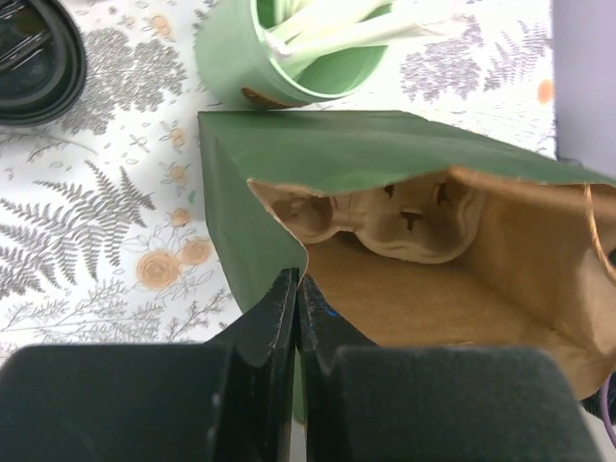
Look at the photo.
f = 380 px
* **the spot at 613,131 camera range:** 581 mm.
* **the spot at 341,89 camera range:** 266 mm.
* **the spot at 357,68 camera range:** 270 mm.
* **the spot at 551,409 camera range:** 30 mm.
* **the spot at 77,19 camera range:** 303 mm.
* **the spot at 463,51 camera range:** 489 mm.
